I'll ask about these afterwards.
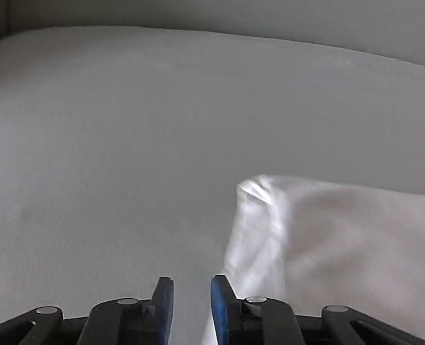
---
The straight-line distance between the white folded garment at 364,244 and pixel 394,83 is 23 centimeters.
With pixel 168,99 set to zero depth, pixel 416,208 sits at -10 centimeters.
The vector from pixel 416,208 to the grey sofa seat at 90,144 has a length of 25 centimeters.
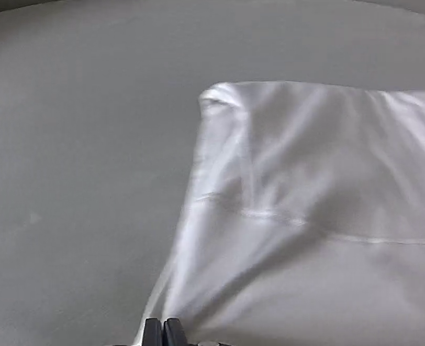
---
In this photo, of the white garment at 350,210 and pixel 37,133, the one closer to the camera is the white garment at 350,210.
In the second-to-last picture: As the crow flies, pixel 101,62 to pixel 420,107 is 34 centimeters.
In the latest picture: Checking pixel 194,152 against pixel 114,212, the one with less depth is pixel 114,212.
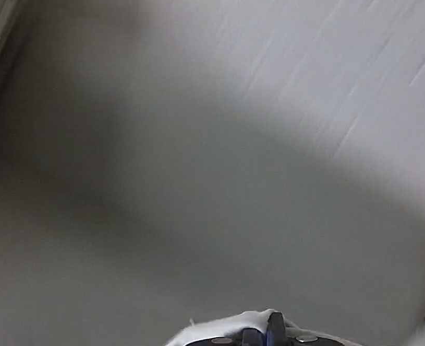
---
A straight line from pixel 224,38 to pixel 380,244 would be 45 centimeters long.
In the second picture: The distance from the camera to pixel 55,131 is 30 centimeters.
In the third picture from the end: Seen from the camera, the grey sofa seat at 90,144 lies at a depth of 29 centimeters.
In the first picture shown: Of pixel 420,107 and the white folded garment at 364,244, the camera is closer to the white folded garment at 364,244.
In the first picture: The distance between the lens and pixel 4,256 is 21 centimeters.
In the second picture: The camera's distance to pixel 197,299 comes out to 17 centimeters.
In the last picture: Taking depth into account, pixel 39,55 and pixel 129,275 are 41 centimeters apart.
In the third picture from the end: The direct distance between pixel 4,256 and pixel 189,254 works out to 12 centimeters.
